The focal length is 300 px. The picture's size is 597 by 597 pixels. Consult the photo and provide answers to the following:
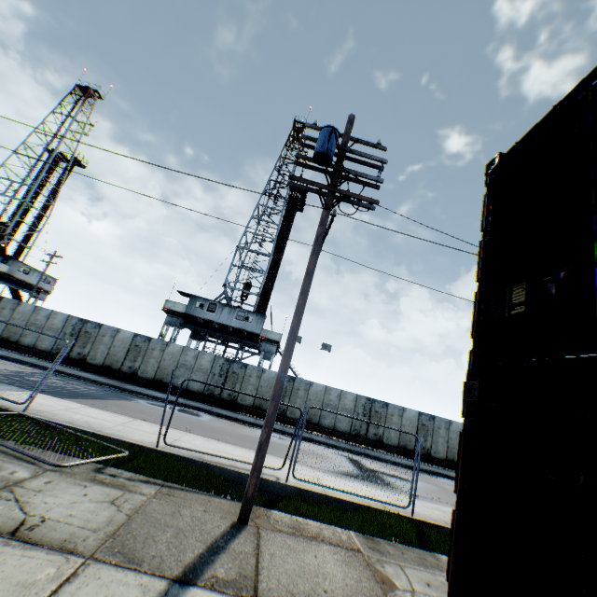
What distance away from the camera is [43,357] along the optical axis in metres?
20.9

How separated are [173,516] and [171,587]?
67.2 inches

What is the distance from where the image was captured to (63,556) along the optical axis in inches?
137

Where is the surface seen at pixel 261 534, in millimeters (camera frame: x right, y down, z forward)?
(-645, 4124, 5227)

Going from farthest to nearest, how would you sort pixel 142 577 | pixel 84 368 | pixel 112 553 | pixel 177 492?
pixel 84 368, pixel 177 492, pixel 112 553, pixel 142 577

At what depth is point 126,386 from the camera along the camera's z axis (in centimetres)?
1884

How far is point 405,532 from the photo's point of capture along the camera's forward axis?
7.17m

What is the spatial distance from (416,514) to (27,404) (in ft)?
40.0

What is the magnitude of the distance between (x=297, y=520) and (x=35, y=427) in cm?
688

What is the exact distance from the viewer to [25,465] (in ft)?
17.5

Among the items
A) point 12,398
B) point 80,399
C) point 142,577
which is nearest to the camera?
point 142,577

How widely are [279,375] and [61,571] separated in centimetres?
390

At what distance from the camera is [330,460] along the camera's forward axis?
47.3ft

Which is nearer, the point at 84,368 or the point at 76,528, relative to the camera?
the point at 76,528

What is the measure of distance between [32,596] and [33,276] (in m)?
44.0

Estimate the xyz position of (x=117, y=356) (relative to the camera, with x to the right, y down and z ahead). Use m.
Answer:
(-13.03, 4.19, 21.44)

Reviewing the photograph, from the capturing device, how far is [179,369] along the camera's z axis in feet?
71.0

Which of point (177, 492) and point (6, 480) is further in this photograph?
point (177, 492)

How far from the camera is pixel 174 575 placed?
3.67 metres

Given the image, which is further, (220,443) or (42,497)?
(220,443)

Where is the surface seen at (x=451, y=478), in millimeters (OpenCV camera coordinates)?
(9663, 11307, 18797)

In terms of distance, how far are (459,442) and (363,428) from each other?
817 inches

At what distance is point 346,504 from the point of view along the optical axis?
27.6 ft
